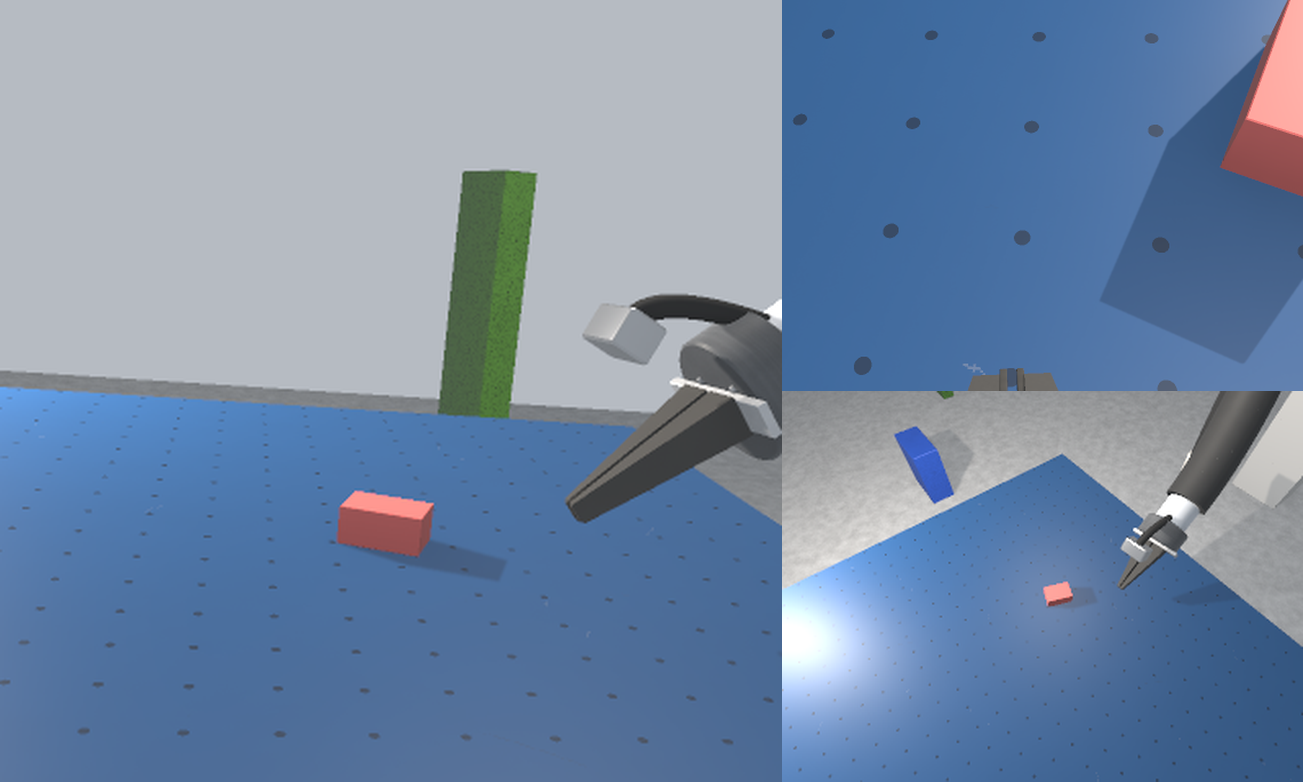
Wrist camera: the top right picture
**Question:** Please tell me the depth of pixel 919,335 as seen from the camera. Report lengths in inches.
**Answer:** In camera coordinates, pixel 919,335 has a depth of 5.5 in.

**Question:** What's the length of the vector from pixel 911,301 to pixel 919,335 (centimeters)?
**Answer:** Measured in 3D, the distance from pixel 911,301 to pixel 919,335 is 1.0 cm.

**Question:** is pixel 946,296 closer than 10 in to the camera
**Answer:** yes

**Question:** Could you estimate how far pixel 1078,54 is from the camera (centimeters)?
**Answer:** Pixel 1078,54 has a depth from the camera of 18.5 cm.

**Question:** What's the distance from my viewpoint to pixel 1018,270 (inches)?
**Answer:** The camera sees pixel 1018,270 at a depth of 5.8 in.

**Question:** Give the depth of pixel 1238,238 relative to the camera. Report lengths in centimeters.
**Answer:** Along the camera's viewing axis, pixel 1238,238 is 15.2 cm out.

